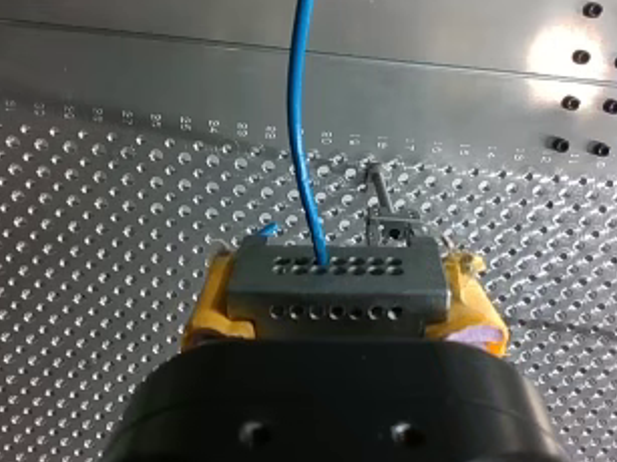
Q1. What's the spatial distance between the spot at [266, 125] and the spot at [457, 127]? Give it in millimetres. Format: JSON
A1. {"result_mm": 142}

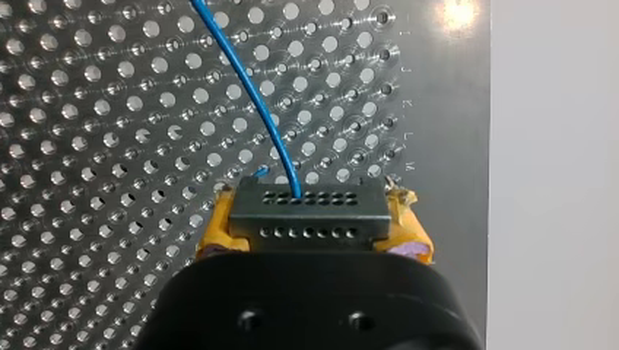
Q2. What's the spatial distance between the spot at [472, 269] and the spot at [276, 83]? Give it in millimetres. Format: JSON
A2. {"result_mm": 204}

